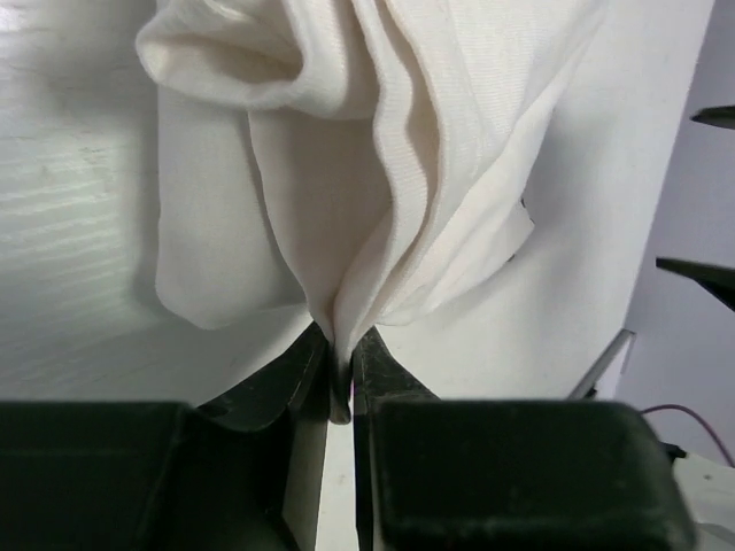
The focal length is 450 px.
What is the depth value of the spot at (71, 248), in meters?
0.113

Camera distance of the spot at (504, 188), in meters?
0.189

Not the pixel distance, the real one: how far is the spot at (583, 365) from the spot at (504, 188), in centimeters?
53.0

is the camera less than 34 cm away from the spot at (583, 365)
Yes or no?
No.

